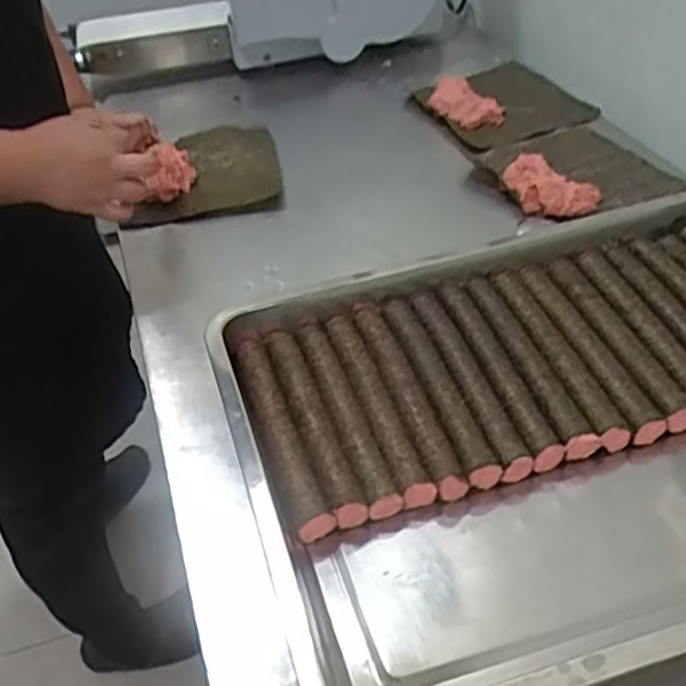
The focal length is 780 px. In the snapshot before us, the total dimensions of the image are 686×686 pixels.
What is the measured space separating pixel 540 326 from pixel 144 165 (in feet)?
1.244

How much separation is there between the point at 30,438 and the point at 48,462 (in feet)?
0.159

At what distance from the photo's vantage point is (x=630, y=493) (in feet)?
1.814

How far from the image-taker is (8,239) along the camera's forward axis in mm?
728

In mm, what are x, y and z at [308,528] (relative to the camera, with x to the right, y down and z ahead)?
(-23, 123, 518)

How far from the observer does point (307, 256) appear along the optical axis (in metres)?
0.861

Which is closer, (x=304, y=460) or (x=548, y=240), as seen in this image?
(x=304, y=460)

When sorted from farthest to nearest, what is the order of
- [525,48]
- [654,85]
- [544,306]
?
[525,48], [654,85], [544,306]

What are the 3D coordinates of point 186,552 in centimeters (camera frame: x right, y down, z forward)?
(-10.8, 14.5, 53.7)

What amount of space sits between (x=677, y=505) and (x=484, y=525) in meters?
0.133

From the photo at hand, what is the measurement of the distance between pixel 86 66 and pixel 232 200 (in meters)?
0.306

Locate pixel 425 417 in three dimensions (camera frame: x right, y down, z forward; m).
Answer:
(0.060, 0.054, 0.572)

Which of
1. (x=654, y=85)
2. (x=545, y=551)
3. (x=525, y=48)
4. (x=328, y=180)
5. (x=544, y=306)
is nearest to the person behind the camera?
(x=545, y=551)

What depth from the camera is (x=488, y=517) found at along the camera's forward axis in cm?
55.1

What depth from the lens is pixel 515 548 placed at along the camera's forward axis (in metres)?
0.513

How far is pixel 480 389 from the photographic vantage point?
58.7cm

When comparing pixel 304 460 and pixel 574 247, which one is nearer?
pixel 304 460

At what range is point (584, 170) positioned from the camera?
855 mm

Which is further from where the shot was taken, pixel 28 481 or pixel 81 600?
pixel 81 600

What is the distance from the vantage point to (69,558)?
3.767ft

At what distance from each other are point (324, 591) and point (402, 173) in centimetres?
55.6

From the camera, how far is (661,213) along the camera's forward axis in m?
0.722

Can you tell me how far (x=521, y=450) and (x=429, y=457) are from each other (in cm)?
6.4
